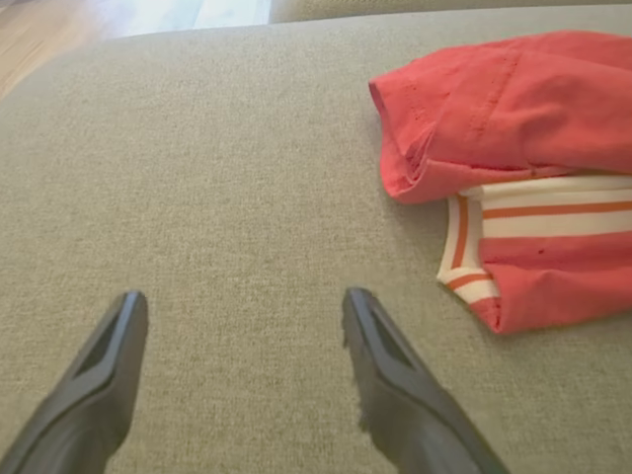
The distance separating the garment at (617, 170) and the spot at (483, 259) is roughly 6 centimetres.
The camera is separated from the spot at (224, 435) by 16 centimetres.
The scene depth at the garment at (617, 170) is 21 centimetres.
From the camera's viewpoint, the closer of the spot at (215, 185) and the spot at (483, 259) is the spot at (483, 259).
Depth comparison of the spot at (82, 257) and the spot at (347, 90): the farther is the spot at (347, 90).
Judging by eye, the spot at (235, 176) is 25 centimetres from the camera.
